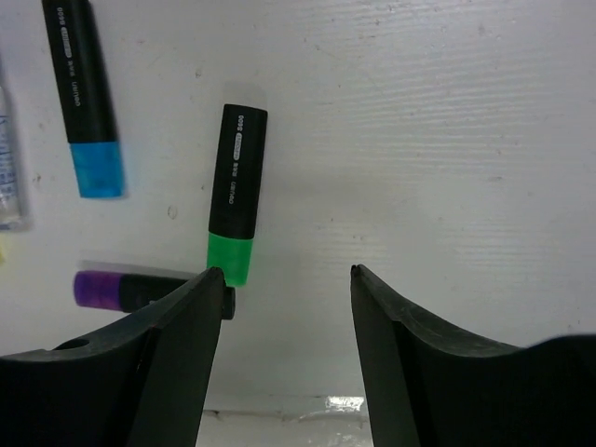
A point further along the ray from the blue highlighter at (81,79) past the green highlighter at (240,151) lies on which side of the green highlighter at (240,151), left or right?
right

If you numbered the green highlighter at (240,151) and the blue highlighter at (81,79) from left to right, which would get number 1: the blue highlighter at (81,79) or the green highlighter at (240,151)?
the blue highlighter

